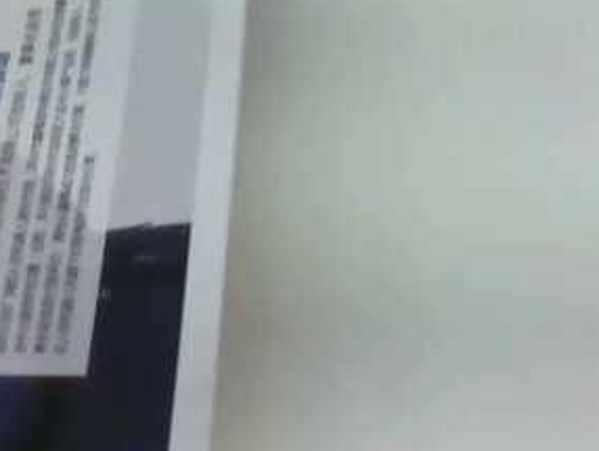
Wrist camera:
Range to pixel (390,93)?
Around 37.3 centimetres.
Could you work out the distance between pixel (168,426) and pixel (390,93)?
Roughly 15.2 centimetres.
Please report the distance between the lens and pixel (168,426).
Roughly 25.4 centimetres.
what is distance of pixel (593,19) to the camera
Looks like 38.4 centimetres.
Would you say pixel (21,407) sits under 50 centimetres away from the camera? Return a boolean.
True
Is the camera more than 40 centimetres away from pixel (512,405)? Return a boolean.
False
